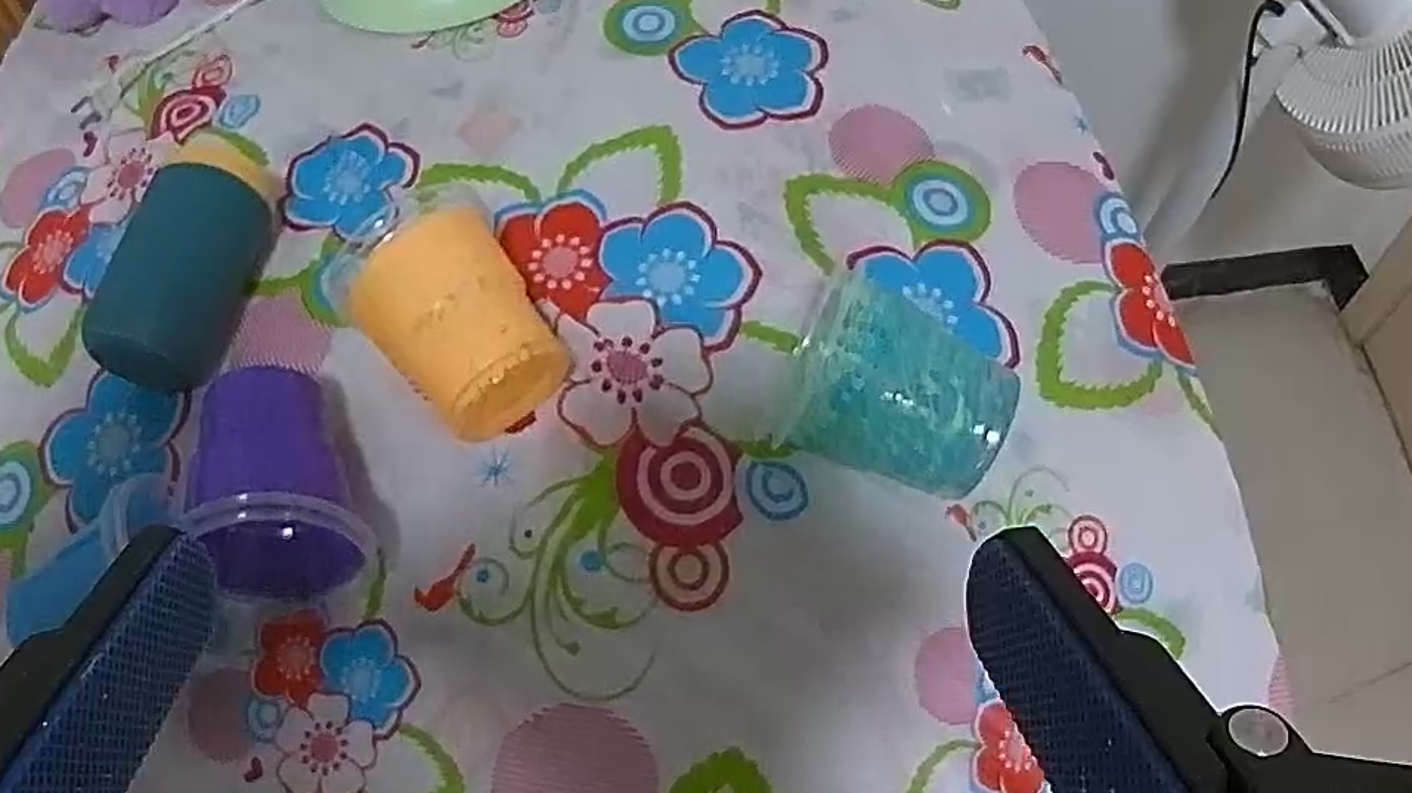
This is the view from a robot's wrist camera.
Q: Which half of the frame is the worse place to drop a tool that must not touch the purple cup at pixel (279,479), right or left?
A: left
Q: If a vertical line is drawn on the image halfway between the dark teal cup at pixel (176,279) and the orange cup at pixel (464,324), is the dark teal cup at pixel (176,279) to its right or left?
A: left
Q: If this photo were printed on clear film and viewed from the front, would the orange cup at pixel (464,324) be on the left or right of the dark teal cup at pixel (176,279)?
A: right
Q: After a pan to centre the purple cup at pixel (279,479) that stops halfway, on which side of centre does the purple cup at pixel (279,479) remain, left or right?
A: left
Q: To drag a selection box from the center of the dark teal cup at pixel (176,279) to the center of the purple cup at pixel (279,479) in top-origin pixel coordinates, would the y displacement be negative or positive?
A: positive
